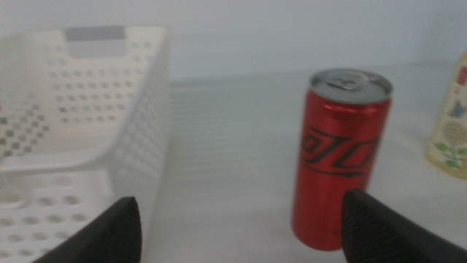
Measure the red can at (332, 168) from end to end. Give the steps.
Real size ≈ 15.8 cm
Edges: (313, 248), (356, 69)
Size in pixels = sqrt((356 - 313)^2 + (248 - 69)^2) = 184 px
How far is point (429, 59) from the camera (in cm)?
66.2
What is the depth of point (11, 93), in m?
0.369
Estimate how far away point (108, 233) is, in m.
0.090
